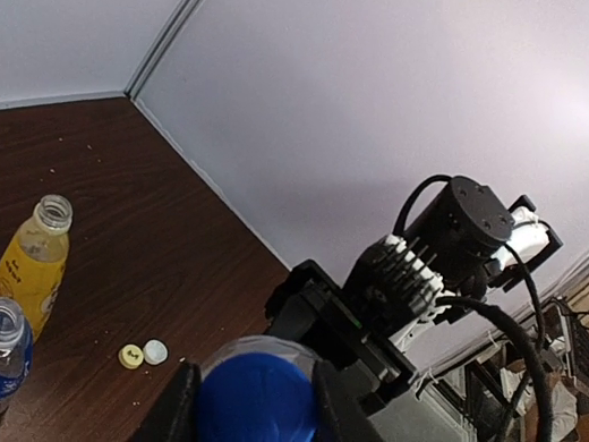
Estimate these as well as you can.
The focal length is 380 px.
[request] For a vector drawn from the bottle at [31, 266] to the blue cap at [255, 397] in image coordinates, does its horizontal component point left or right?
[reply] right
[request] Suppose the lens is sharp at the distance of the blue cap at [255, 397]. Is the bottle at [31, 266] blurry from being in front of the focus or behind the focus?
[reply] behind the focus
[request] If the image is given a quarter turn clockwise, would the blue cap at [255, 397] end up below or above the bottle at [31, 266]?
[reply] below
